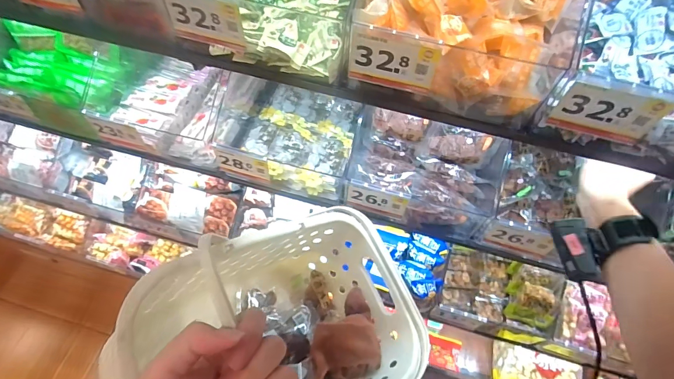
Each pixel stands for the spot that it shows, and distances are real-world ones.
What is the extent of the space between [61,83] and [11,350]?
1413 millimetres

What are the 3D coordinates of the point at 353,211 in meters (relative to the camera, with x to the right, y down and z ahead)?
(0.024, 0.034, 0.541)

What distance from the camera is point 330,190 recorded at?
0.599 m

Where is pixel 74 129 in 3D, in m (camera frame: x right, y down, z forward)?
(-0.483, -0.111, 0.664)

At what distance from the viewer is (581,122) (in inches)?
14.84

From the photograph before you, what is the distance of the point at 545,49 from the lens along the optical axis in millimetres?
365

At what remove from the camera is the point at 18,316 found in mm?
1490

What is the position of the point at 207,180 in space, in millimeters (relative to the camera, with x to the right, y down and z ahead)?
(-268, -19, 742)

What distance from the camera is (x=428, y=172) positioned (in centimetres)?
58.6

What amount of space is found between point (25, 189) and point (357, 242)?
2.734 feet

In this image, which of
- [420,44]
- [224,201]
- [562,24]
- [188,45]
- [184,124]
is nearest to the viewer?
[420,44]

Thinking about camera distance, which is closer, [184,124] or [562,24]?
[562,24]

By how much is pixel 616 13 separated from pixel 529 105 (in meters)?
0.163

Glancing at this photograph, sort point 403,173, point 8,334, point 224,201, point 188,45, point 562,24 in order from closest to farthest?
point 562,24 → point 188,45 → point 403,173 → point 224,201 → point 8,334

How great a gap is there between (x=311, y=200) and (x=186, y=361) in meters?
0.426

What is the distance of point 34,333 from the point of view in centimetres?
147.5

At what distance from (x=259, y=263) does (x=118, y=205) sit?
50.2 cm

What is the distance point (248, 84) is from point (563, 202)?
613mm

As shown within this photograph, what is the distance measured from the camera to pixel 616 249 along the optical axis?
398 millimetres

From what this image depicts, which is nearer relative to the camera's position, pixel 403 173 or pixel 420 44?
pixel 420 44

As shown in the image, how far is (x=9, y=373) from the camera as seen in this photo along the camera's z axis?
4.695ft

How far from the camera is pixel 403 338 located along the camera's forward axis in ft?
1.711

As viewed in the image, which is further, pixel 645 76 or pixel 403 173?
pixel 403 173
